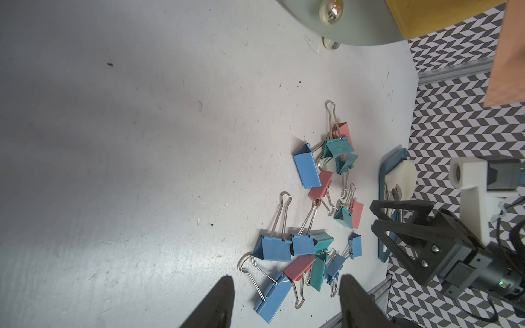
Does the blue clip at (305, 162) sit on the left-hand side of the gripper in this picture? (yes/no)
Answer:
no
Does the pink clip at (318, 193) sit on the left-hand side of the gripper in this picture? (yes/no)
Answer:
no
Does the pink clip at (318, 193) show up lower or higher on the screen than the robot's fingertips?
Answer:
The pink clip at (318, 193) is higher in the picture.
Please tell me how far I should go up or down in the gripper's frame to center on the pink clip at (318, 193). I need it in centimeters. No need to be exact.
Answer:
You'd move 6 centimeters down.
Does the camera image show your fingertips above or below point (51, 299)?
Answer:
In the camera image, the fingertips are above point (51, 299).
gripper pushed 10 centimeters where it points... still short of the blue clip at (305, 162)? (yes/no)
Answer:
yes
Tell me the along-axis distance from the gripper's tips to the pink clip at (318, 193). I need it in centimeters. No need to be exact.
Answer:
18 centimeters in the pointing direction.
